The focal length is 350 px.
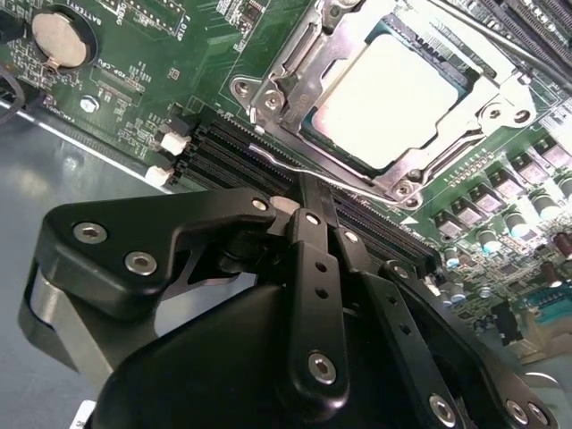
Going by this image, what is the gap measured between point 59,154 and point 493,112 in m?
0.183

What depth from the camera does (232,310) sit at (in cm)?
7.6

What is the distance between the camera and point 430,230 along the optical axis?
0.182 m

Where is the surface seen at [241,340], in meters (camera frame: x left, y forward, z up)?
(0.008, 0.070, -0.025)

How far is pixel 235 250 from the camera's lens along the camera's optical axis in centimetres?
10.6

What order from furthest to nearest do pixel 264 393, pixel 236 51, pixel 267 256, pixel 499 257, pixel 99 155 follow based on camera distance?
pixel 499 257 > pixel 99 155 > pixel 236 51 > pixel 267 256 > pixel 264 393

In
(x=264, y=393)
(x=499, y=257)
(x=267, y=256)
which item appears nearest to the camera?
(x=264, y=393)

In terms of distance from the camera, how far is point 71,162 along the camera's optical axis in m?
0.159

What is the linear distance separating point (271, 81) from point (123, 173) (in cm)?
8.5

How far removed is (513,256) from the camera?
0.187 m

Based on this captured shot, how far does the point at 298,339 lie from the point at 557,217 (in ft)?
0.537

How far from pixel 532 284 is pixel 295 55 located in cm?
18.4

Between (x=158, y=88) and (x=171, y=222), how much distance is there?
0.284 feet

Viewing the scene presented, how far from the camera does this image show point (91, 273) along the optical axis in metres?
0.065

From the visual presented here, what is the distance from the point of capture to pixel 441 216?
0.565 ft

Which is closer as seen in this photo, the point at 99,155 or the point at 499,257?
the point at 99,155

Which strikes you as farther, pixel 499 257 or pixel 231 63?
pixel 499 257

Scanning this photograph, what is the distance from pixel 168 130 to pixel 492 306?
214 millimetres

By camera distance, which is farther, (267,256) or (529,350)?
(529,350)

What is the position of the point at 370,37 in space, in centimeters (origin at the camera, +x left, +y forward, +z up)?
(-2.9, 11.9, 5.9)

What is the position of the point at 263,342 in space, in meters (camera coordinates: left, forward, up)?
(0.004, 0.072, -0.026)

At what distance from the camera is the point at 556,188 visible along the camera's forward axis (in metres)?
0.156

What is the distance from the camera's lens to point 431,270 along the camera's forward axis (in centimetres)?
18.4
